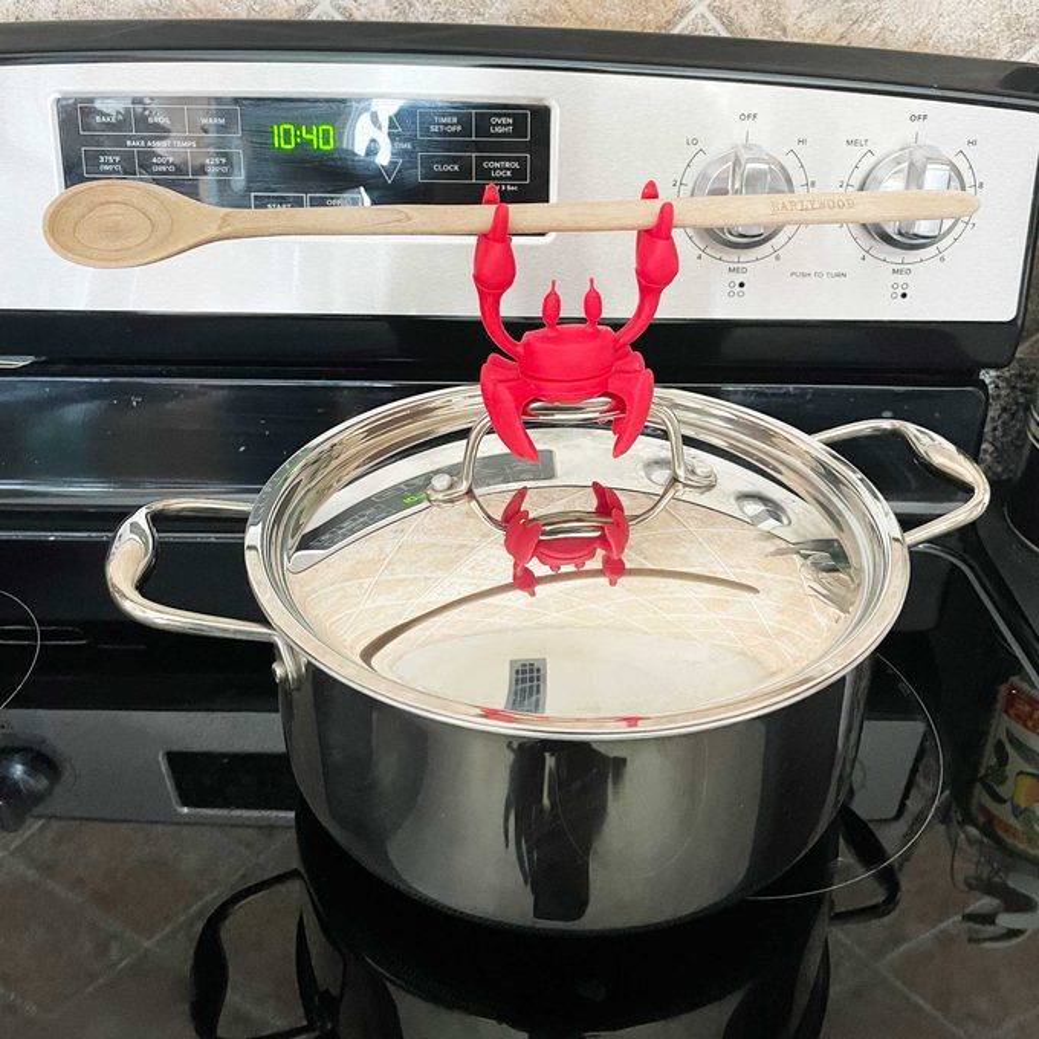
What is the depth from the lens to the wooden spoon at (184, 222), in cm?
47.9
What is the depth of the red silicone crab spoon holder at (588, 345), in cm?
47.8
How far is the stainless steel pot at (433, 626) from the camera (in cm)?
43.7
